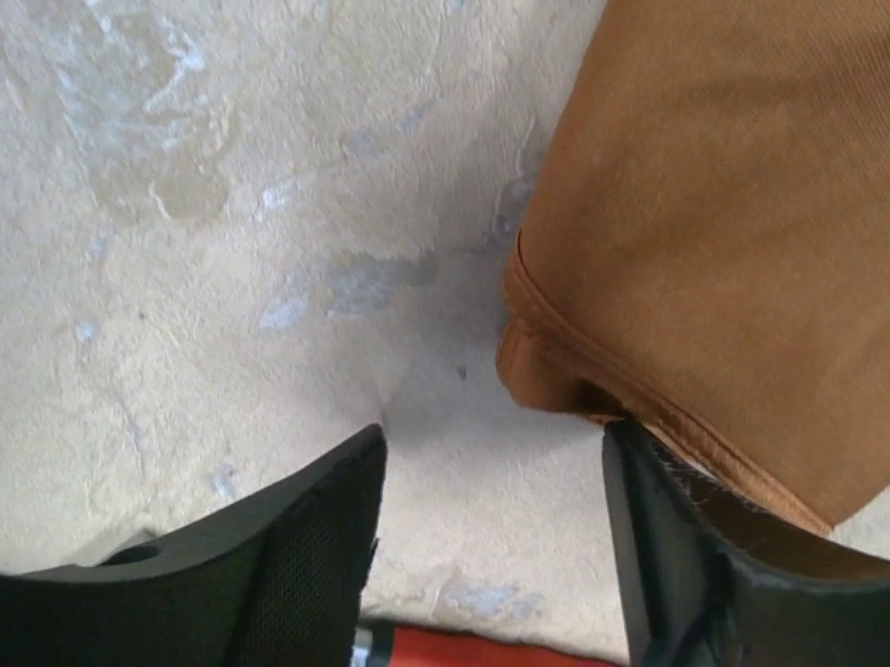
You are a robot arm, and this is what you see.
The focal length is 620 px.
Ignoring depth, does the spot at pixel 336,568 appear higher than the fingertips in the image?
no
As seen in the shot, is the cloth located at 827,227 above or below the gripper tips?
above
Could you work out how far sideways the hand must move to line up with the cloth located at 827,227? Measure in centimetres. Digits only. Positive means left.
-6.1
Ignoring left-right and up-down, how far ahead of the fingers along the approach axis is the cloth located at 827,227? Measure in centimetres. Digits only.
0.8
